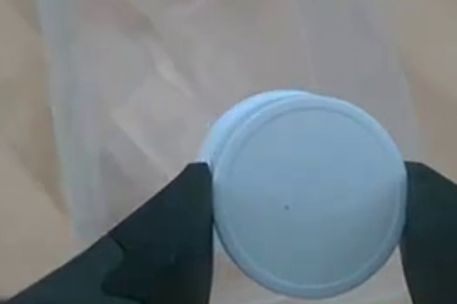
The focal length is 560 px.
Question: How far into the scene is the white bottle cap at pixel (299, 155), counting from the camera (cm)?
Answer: 9.6

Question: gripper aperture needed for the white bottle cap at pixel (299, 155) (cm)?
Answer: 3.4

